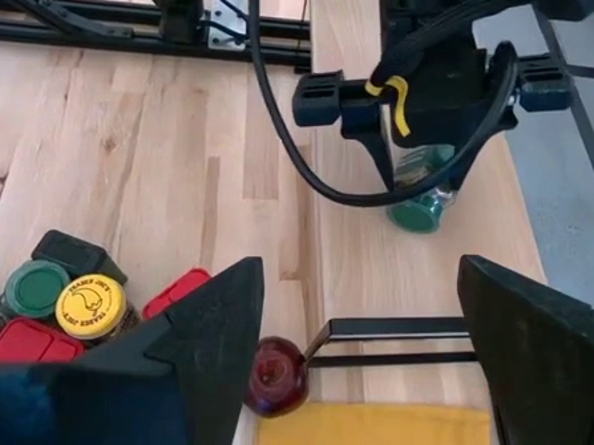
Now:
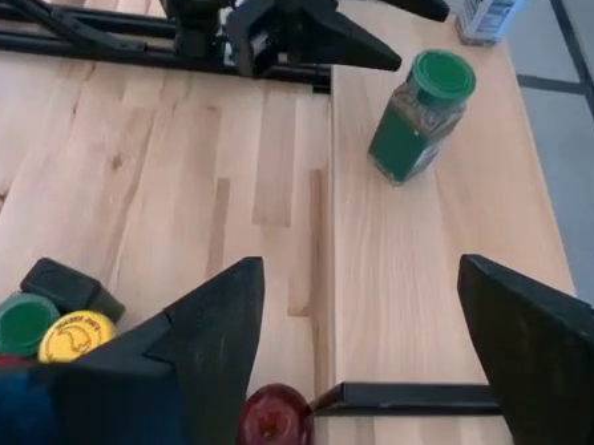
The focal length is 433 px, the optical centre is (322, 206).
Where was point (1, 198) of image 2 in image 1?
[2, 180]
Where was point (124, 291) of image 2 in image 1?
[125, 263]
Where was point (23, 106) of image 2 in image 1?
[15, 93]
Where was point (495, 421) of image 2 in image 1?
[471, 367]
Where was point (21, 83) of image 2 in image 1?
[12, 70]
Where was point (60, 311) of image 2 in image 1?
[71, 276]
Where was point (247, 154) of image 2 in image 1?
[235, 133]
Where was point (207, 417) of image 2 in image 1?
on the gripper
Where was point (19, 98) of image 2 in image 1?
[11, 86]
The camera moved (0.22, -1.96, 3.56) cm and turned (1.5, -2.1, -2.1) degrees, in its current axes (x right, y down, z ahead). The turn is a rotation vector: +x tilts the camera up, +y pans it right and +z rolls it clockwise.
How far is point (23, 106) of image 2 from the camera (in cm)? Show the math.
In image 1: (15, 93)
Lens distortion: small
Without the rotation = (15, 93) rotated by (-1.5, 2.1, 2.1) degrees = (44, 97)
Disparity in x = 44 − 23 = 21 px
Pixels from centre = 44 − 322 = -278 px
Depth = (focal length × move right − pixels from centre × move ahead) / disparity = (433 × 0.22 − (-278) × 3.56) / 21 = (95.26 − (-989.68)) / 21 = 1084.94 / 21 = 51.7 cm
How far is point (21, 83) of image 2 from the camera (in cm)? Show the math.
In image 1: (12, 70)
Lens distortion: small
Without the rotation = (12, 70) rotated by (-1.5, 2.1, 2.1) degrees = (42, 75)
Disparity in x = 42 − 21 = 21 px
Pixels from centre = 42 − 322 = -280 px
Depth = (focal length × move right − pixels from centre × move ahead) / disparity = (433 × 0.22 − (-280) × 3.56) / 21 = (95.26 − (-996.8)) / 21 = 1092.06 / 21 = 52.0 cm
